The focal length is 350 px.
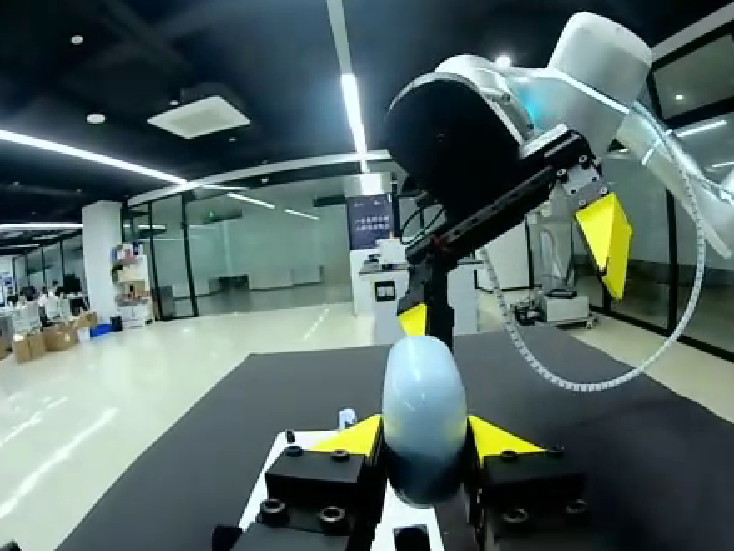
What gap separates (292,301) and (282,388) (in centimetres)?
455.0

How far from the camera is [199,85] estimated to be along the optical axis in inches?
107.62

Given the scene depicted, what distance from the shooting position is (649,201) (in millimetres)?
2248

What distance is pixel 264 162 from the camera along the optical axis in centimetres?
525.5

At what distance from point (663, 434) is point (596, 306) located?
11.884 feet

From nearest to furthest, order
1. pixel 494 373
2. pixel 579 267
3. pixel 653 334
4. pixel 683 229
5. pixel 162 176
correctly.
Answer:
pixel 494 373 < pixel 683 229 < pixel 653 334 < pixel 579 267 < pixel 162 176

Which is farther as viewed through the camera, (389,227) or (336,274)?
(336,274)

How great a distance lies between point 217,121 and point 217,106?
357 mm

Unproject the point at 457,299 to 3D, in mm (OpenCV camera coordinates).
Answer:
(691, 185, 2619)

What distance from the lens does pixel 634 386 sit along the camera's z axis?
35.0 centimetres

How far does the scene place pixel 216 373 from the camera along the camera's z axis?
2.606 m

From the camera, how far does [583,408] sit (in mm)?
338

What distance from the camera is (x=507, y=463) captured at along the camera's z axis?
74 mm

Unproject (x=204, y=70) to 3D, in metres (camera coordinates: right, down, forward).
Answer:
(-1.551, -1.799, 2.532)

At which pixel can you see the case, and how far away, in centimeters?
(422, 418), 9.2 centimeters

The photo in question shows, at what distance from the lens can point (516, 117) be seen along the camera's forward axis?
0.254 metres

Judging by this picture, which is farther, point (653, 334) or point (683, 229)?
point (653, 334)

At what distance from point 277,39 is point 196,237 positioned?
3776mm
